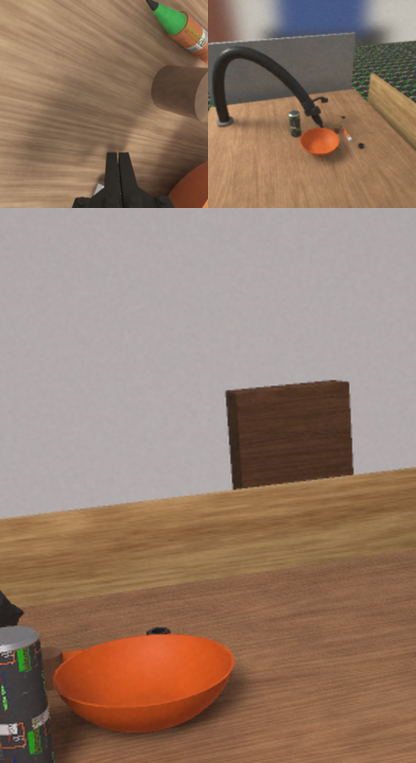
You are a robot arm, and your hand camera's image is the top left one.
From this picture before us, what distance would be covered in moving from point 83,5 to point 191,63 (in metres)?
0.108

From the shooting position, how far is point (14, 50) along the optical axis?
0.309 feet

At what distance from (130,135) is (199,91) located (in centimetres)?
5.6

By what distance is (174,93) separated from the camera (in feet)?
0.435

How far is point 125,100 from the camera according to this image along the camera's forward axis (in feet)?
0.452

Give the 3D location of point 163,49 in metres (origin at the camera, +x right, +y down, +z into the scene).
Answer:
(0.044, -0.040, 0.148)

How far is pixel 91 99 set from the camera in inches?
4.83

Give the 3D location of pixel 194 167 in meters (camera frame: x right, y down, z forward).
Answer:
(0.096, 0.067, 0.211)

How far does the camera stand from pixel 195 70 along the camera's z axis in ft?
0.423

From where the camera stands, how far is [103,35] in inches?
4.64

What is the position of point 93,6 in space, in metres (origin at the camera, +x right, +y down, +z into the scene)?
(-0.006, -0.054, 0.111)

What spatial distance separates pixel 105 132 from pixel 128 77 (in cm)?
4.0

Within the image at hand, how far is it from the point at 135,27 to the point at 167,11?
0.069ft

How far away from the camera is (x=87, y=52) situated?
0.376 ft

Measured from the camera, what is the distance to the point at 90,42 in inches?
4.50

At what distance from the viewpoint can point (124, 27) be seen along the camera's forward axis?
0.125 meters
